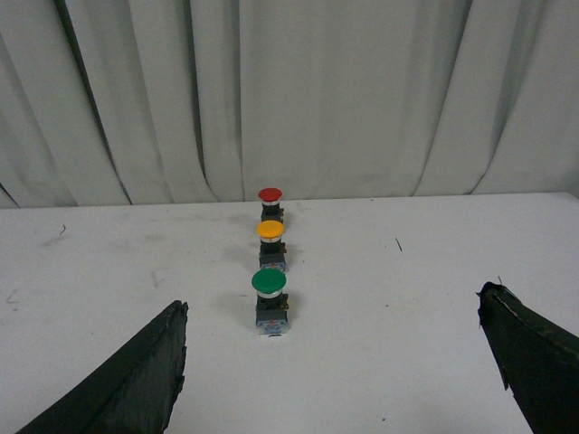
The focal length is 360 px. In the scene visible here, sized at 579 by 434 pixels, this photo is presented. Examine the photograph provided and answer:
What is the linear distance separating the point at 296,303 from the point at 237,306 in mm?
76

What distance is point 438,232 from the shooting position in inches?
23.53

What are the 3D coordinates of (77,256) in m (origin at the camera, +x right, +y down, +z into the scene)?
(-0.341, 0.056, 0.574)

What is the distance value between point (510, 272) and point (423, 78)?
32.5 centimetres

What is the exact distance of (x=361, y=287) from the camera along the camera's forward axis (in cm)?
49.0

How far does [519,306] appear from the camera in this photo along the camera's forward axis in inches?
3.49

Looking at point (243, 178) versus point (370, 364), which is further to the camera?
point (243, 178)

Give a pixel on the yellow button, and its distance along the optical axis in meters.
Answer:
(270, 242), 0.483 meters

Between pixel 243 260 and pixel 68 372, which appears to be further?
pixel 243 260

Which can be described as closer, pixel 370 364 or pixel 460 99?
pixel 370 364

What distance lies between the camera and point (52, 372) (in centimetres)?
39.1

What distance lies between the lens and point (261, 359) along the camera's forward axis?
1.300 ft

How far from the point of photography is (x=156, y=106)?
22.66 inches

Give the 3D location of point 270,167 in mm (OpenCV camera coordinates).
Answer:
(-36, -98, 658)

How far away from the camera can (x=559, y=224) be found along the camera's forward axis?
1.999 ft

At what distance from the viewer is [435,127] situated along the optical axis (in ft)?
2.029

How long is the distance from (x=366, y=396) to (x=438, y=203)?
1.434 feet

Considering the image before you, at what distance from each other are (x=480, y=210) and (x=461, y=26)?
0.312 metres
